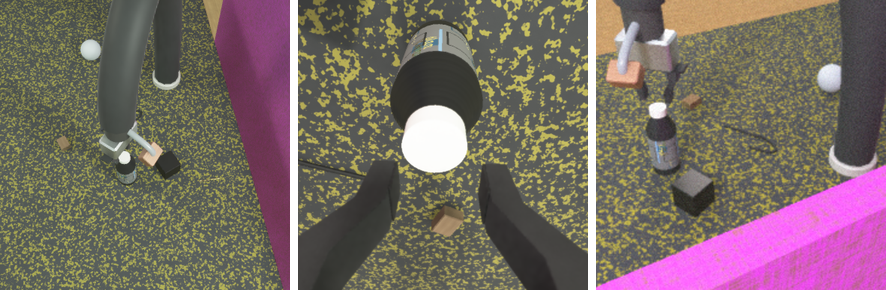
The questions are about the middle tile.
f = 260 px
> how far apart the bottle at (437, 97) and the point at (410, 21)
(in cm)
12.0 centimeters.
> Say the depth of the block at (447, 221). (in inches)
13.3 inches.
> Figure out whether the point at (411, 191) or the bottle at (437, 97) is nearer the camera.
The bottle at (437, 97).
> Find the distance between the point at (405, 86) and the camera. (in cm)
13.9 centimeters.
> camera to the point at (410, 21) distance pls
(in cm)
21.8 centimeters.
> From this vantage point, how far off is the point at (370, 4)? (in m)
0.211 meters.
